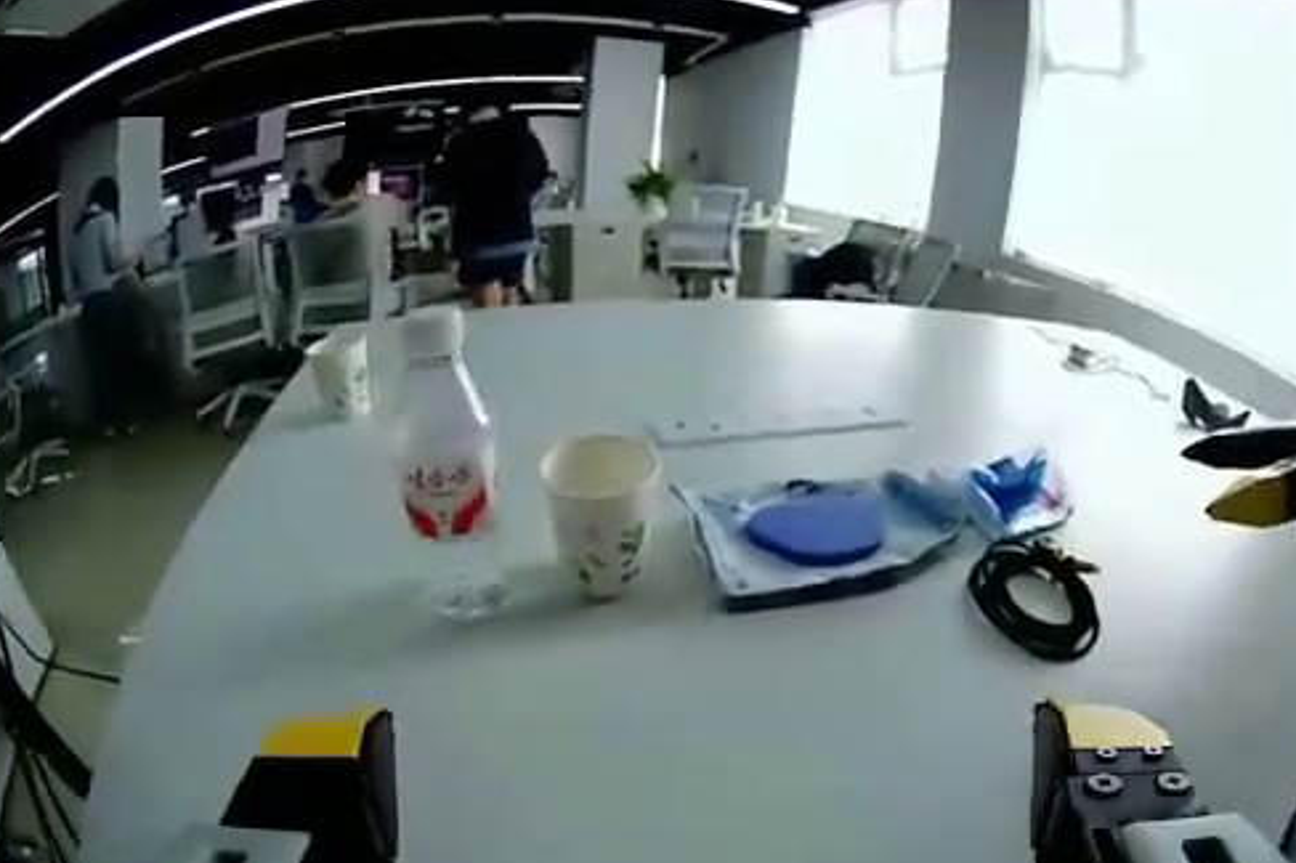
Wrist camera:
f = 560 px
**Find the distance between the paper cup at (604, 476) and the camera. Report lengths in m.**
0.347

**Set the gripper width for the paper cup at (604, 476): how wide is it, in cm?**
5.6

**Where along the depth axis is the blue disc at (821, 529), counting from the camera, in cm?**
39.9

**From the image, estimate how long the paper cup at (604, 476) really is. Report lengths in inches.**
3.9

